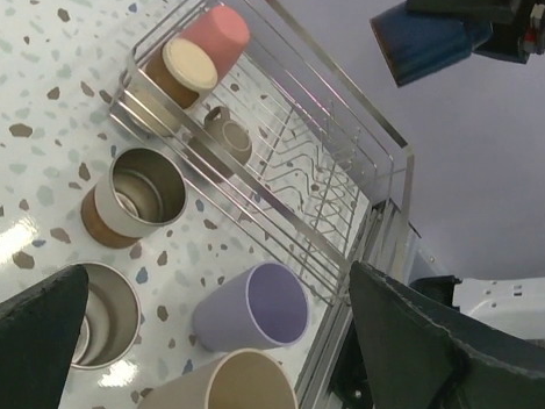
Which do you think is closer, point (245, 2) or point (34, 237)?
point (34, 237)

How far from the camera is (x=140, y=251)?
0.458 meters

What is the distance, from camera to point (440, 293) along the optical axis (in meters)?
0.553

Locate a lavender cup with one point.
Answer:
(255, 307)

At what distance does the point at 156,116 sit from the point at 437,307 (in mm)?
378

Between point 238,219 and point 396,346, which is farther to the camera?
point 238,219

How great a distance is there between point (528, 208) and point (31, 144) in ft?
2.382

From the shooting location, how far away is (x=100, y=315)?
378 millimetres

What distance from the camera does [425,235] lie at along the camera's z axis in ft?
2.830

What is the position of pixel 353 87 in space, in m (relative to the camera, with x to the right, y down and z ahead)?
(0.126, -0.183, 0.716)

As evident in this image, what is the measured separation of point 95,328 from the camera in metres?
0.383

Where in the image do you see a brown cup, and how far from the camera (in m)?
(136, 199), 0.453 m

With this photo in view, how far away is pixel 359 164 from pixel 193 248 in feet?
1.301

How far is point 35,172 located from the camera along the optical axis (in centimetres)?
41.3

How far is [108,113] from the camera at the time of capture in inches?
19.53

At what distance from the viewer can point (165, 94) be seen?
0.409 meters

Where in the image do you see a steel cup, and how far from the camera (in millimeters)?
(106, 314), 374 millimeters

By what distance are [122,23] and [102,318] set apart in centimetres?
38.5

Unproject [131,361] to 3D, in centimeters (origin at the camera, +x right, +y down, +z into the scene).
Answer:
(-12.9, 14.4, 40.8)

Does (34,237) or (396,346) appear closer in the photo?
(396,346)
